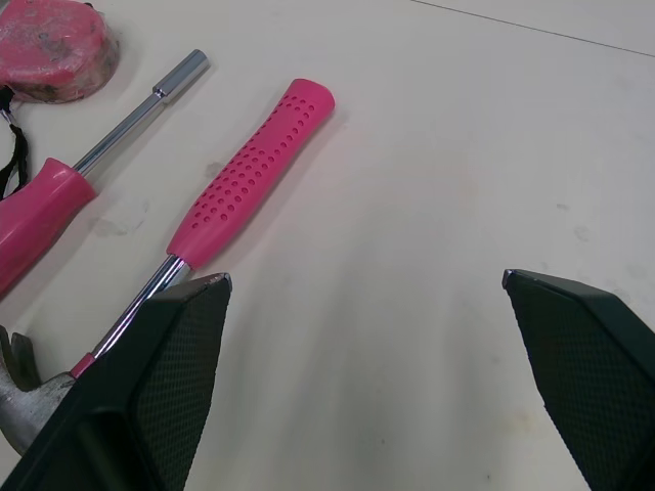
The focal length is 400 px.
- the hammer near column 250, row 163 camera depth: 169 millimetres
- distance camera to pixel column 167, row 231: 168 millimetres
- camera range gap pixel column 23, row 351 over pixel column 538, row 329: 56 millimetres
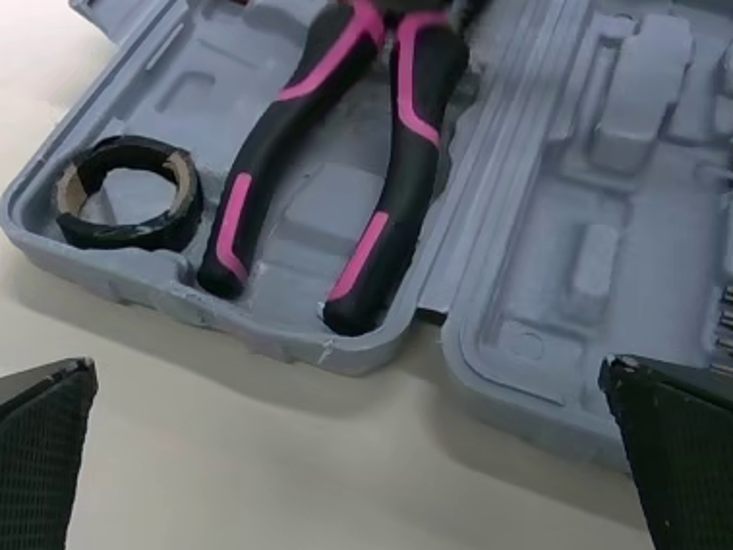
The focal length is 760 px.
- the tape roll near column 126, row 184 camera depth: 229 millimetres
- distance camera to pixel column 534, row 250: 211 millimetres
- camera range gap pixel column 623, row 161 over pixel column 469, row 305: 37 millimetres
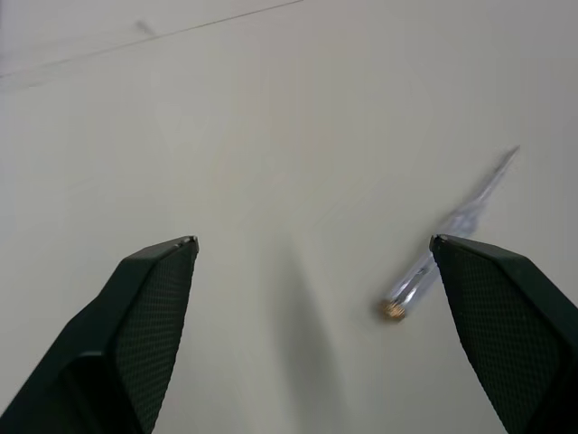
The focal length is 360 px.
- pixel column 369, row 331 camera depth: 164 millimetres
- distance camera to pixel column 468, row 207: 189 millimetres
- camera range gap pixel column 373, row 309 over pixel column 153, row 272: 98 millimetres
